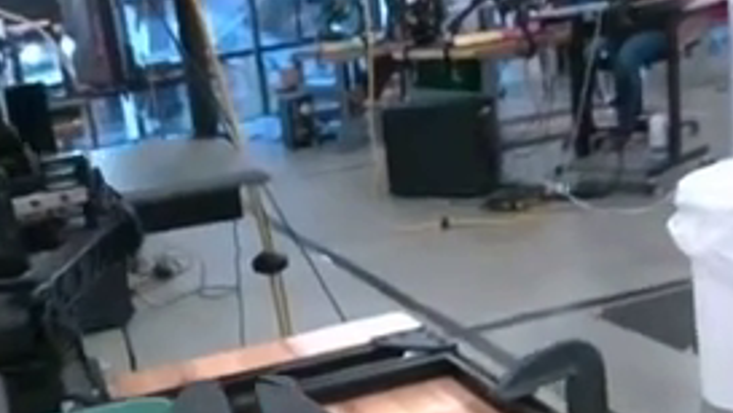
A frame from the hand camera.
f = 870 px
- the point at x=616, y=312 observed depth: 319 cm
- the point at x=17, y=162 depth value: 58 cm
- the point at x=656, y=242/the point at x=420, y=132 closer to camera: the point at x=656, y=242
